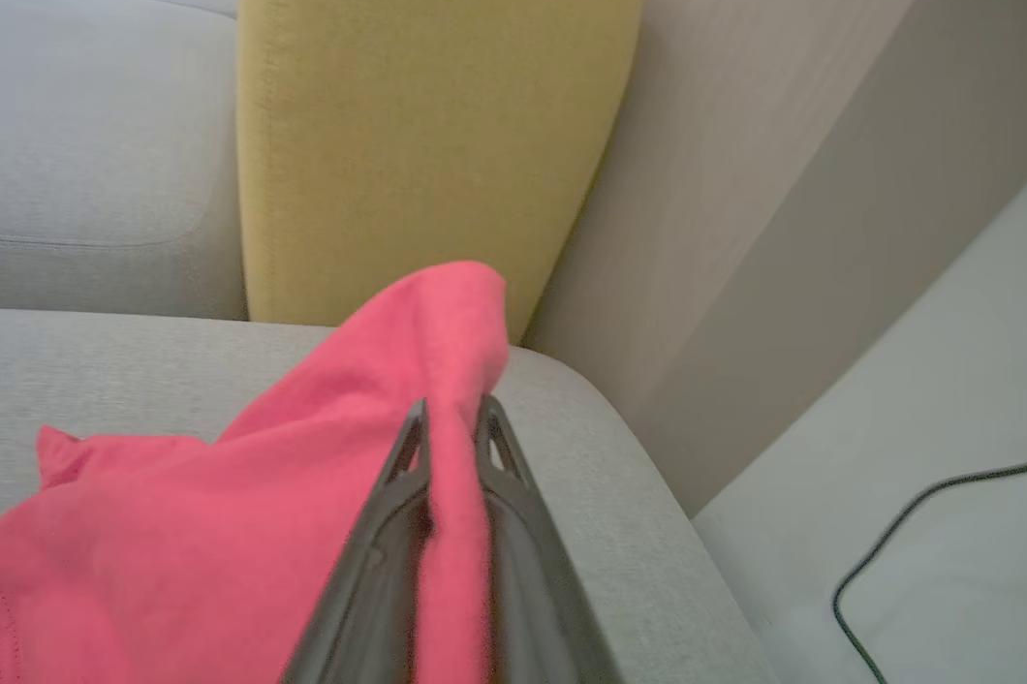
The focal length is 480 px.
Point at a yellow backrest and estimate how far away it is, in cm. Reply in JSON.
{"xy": [430, 132], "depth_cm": 36.1}
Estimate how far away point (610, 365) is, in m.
0.443
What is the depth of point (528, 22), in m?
0.328
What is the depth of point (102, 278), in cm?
42.5
